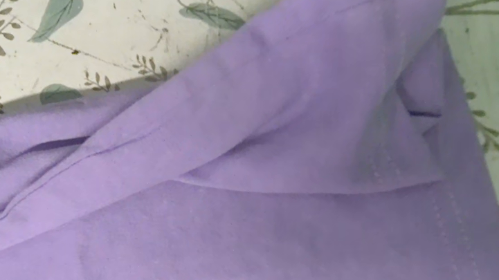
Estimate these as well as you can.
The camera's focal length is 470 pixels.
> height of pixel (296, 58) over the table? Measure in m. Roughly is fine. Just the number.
0.03
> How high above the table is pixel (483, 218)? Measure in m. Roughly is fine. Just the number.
0.00
